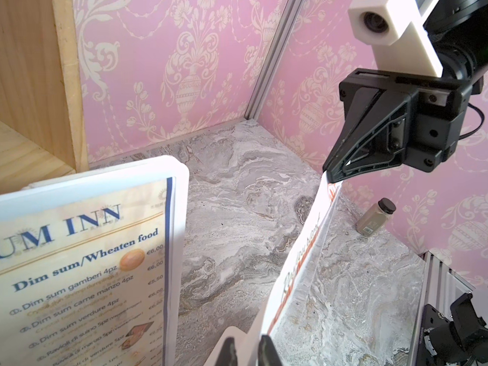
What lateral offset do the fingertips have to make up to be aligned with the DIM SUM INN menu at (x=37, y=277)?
Left 0.119 meters.
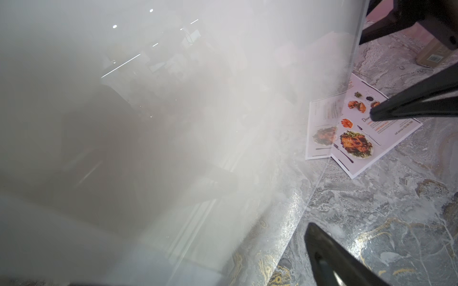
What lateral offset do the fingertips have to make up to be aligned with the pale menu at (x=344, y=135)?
Right 0.238 meters.
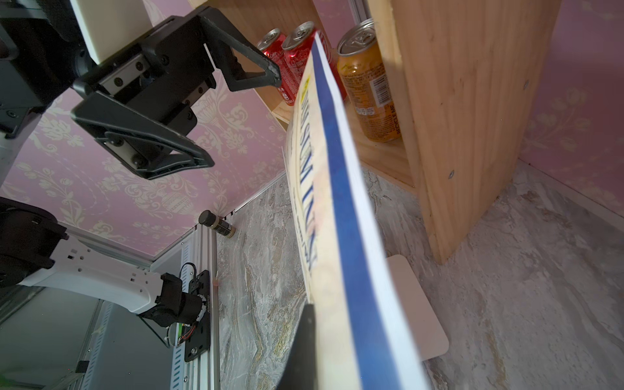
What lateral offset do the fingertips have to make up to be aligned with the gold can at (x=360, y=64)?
Right 0.044 meters.
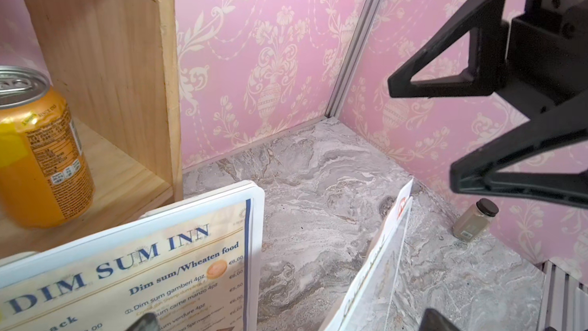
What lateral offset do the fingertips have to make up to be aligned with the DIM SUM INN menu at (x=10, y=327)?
Left 0.153 meters.
